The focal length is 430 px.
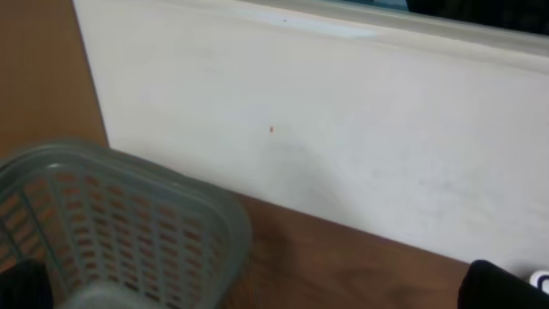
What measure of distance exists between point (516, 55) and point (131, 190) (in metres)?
0.47

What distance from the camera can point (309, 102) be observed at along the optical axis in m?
0.65

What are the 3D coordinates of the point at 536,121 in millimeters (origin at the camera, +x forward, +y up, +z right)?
(546, 42, 324)

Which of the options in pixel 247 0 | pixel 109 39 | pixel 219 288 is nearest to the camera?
pixel 219 288

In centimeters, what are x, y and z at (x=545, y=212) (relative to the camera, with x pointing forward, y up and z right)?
(62.7, -8.1, 38.1)

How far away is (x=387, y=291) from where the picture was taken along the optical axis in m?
0.69

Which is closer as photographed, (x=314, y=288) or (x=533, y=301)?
(x=533, y=301)

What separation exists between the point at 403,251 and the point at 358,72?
1.107 feet

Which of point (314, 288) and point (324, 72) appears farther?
point (314, 288)

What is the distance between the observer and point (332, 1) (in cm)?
57.8

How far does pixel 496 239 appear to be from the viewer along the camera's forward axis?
0.69 m

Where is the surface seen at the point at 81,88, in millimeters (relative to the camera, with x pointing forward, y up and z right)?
(742, 118, -343)

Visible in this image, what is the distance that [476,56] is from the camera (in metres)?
0.52

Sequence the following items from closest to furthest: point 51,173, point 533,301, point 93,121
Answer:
point 533,301, point 51,173, point 93,121

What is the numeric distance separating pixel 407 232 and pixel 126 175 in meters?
0.49

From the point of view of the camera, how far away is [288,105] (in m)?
0.66

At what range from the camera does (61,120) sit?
0.72 metres

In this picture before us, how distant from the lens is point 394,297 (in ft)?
2.25

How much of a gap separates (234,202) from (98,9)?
43.8 centimetres

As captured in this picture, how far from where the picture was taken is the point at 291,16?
57.1 cm

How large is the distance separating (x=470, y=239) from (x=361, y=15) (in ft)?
1.32

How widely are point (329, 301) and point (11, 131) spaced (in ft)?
1.79

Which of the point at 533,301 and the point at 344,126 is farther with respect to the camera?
the point at 344,126
